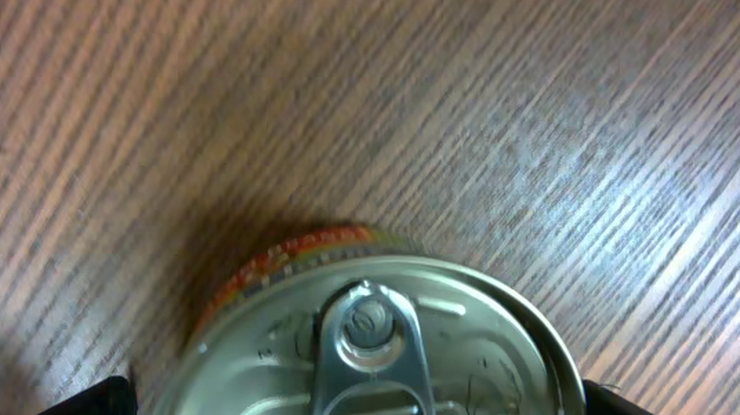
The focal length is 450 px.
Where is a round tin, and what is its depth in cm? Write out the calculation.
Pixel: (463, 410)
Endpoints: (184, 356), (569, 356)
Apparent span = 569 - 184 = 385 px
Physical span ≈ 6.5 cm
Distance = focal length · physical span / apparent span = 450 · 6.5 / 385 = 7.6 cm
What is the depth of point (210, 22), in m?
0.09
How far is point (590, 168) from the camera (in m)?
0.11
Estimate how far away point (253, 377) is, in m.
0.07
